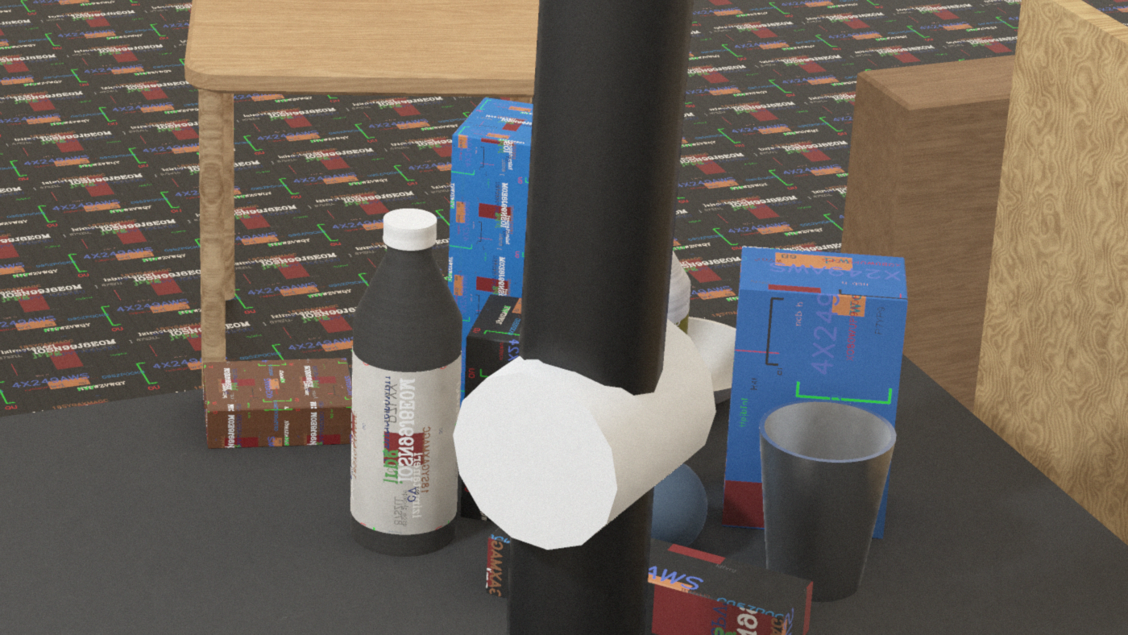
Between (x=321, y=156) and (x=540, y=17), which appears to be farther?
(x=321, y=156)

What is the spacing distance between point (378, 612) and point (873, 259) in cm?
36.4

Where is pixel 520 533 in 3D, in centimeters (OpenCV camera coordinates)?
(-2.2, 10.6, 138.0)

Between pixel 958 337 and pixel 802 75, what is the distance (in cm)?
162.9

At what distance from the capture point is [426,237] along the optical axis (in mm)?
1587

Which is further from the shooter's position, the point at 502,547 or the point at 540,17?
the point at 502,547

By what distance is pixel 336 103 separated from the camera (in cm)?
435.4

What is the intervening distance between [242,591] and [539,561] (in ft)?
0.888

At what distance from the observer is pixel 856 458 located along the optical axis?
5.390ft

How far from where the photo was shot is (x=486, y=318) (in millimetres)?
1668

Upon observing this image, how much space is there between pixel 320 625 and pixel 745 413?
0.934 feet

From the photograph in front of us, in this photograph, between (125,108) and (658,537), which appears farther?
(125,108)

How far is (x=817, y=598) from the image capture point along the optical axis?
1623 millimetres

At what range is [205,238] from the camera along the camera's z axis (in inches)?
127.28

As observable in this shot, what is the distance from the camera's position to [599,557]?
4.569 ft

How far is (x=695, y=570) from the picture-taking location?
1.575 m

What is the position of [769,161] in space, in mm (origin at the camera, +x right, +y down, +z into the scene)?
(308, -233, 4212)
